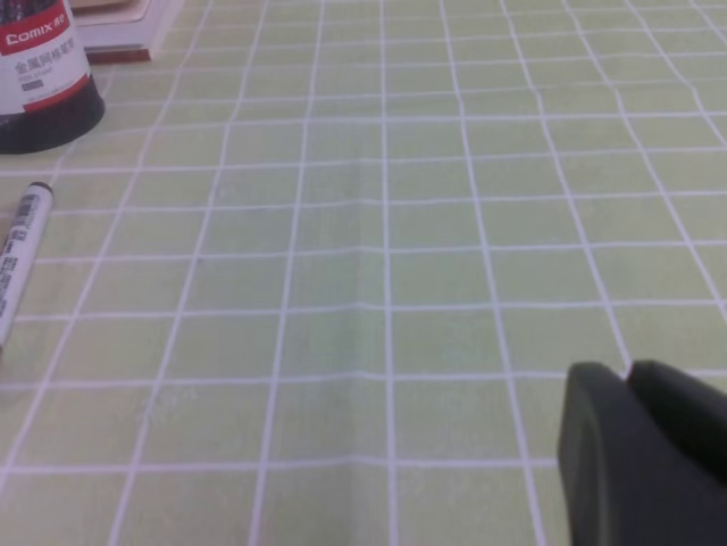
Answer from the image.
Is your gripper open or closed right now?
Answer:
Can't tell from this view
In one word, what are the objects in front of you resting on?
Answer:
Tablecloth
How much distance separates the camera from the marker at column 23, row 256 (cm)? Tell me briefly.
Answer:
Somewhere near 32.6 cm.
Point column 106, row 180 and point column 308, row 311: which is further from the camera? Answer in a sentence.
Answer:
Point column 106, row 180 is the more distant one.
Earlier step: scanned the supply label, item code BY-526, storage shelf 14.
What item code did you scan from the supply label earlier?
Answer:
BY-526
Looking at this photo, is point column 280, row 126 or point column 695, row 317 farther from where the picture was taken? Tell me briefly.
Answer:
Probably point column 280, row 126.
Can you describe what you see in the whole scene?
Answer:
A green cloth with a grid of pale lines fills most of the view and is largely empty. On the left are a white marker with a dark end and a black round holder with a red and white Comix label, with part of a flat, light-coloured item behind it. A dark, blurry part, likely of the gripper, shows at the lower right.
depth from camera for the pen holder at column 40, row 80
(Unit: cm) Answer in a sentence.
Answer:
It's roughly 39.3 cm from the lens.
